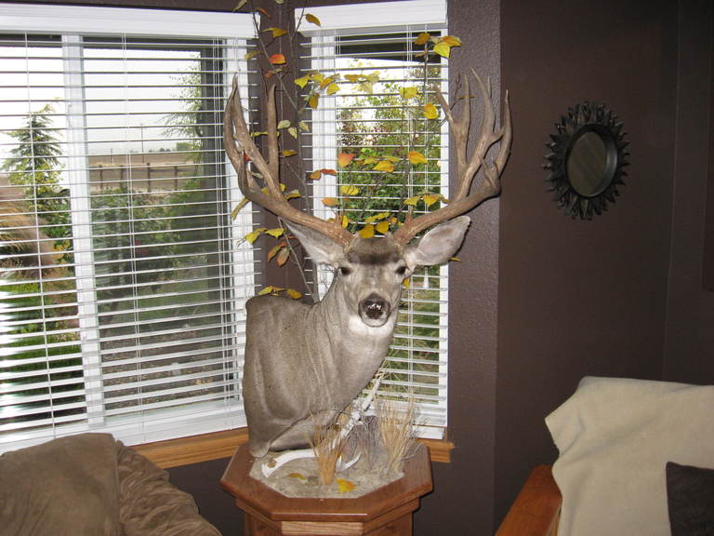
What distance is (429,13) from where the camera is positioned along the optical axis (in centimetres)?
251

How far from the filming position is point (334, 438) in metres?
2.07

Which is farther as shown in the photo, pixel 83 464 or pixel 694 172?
pixel 694 172

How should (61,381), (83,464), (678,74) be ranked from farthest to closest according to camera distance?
(678,74)
(61,381)
(83,464)

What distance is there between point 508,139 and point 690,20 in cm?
176

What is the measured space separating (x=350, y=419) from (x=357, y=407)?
23 cm

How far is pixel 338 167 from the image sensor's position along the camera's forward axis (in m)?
2.75

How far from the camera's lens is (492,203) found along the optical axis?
2486 mm

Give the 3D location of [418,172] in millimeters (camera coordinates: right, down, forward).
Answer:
(276, -426, 2623)

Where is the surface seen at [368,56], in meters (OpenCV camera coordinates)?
(0.05, -0.97, 2.70)

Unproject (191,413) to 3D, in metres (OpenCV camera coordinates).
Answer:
(-0.79, 0.70, 2.81)

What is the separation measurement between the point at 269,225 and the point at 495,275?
3.48ft

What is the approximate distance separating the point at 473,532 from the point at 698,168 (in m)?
2.23

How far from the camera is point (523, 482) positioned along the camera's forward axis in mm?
2752

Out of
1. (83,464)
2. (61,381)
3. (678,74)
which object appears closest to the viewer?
(83,464)

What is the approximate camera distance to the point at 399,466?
2.19m

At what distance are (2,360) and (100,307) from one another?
436mm

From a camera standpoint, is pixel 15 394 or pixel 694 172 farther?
pixel 694 172

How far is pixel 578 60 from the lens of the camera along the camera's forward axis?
8.61 feet

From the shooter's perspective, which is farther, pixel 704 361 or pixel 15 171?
pixel 704 361

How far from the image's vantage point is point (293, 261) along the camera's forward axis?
2797mm

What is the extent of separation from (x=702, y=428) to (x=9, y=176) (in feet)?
9.19

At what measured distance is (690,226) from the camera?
3.20 m
